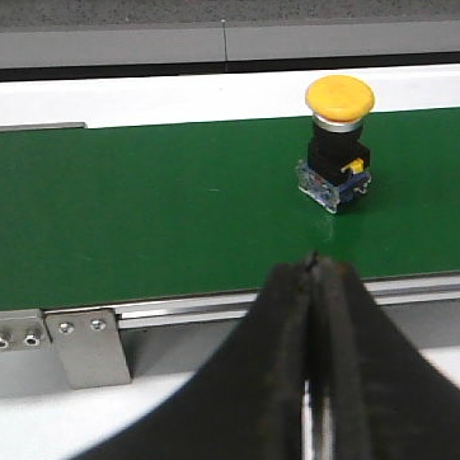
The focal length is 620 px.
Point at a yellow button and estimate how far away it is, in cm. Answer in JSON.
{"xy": [341, 99], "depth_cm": 32.7}
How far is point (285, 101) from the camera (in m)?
0.572
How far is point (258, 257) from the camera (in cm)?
34.5
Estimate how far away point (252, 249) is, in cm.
34.8
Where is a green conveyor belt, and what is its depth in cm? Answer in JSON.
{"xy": [52, 217], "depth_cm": 36.2}
